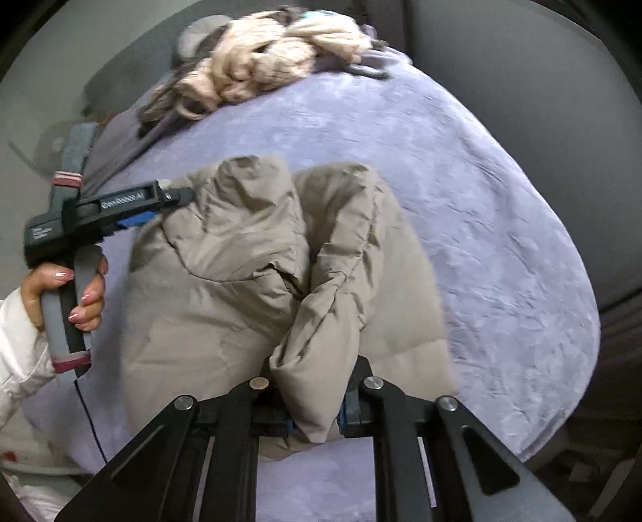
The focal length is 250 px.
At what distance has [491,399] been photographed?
16.2 cm

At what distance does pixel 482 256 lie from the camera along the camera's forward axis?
0.732 ft

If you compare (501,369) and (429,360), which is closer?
(429,360)

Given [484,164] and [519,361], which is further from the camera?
[484,164]

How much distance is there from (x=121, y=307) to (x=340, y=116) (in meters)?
0.494

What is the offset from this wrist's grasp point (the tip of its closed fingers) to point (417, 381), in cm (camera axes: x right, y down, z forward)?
(6.3, 3.0, 0.5)

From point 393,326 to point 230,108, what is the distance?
0.669m

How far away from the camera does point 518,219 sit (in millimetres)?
220

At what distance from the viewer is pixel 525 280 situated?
0.197m

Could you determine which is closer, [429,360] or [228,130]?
[429,360]

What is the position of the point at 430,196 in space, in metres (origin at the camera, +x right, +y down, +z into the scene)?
(0.141, -0.094, 0.267)

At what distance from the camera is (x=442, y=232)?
246mm

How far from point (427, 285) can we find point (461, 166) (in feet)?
0.744

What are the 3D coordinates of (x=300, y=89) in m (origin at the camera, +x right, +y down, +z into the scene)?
(-0.030, -0.415, 0.444)

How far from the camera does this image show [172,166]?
459mm

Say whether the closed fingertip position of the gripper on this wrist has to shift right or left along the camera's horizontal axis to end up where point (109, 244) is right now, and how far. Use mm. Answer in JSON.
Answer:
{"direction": "left", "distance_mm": 432}

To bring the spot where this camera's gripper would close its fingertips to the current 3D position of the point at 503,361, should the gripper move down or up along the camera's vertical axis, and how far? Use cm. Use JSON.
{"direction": "down", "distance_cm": 4.6}

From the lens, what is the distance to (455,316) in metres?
0.207

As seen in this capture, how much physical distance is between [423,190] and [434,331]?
19.8 cm

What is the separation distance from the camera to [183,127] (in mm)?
555

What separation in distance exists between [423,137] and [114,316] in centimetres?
57.2

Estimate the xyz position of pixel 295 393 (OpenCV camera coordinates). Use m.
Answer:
(-0.006, 0.038, 0.072)

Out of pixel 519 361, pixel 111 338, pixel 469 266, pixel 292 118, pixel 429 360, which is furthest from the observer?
pixel 292 118

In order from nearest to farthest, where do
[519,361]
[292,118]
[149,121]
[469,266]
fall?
1. [519,361]
2. [469,266]
3. [292,118]
4. [149,121]

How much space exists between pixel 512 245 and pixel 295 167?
31.2cm

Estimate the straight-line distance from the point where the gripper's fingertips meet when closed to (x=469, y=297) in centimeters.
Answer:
17.4

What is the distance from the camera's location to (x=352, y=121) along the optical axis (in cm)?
35.2
